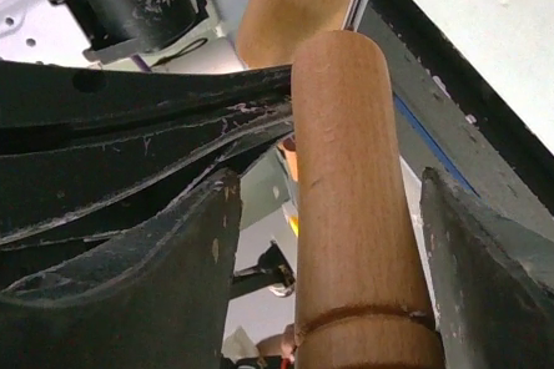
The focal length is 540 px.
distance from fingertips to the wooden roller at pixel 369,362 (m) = 0.058
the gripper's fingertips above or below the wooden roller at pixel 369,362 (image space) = above
